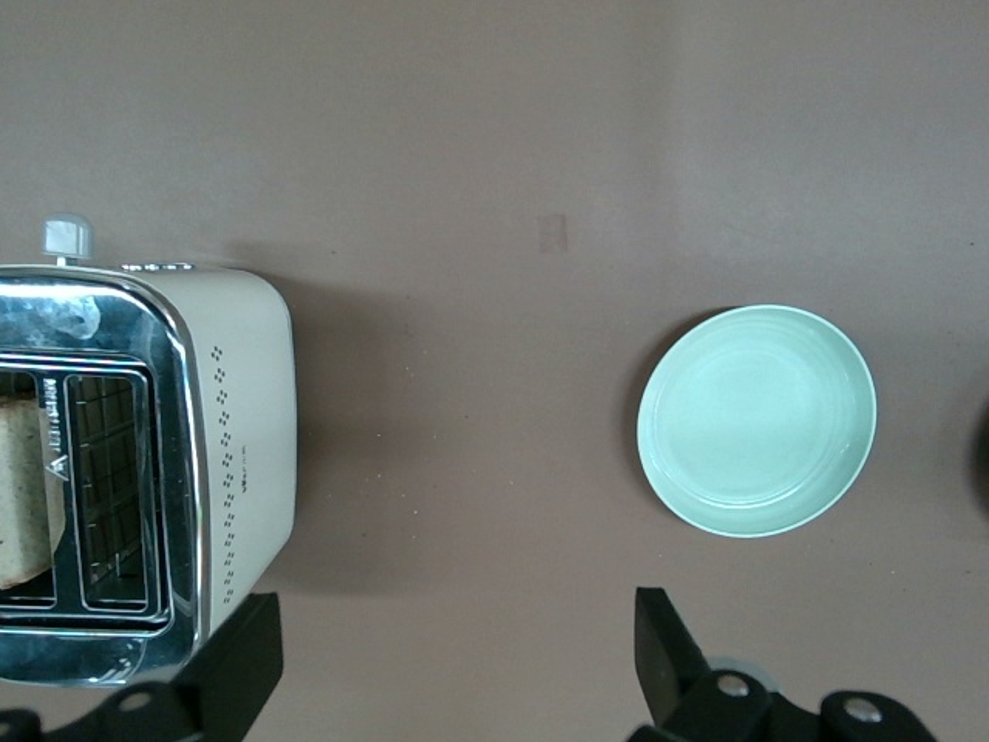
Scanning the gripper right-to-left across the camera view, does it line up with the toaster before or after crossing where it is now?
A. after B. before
A
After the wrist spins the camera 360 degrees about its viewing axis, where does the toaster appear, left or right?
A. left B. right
A
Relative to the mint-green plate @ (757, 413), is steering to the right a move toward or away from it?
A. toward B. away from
A
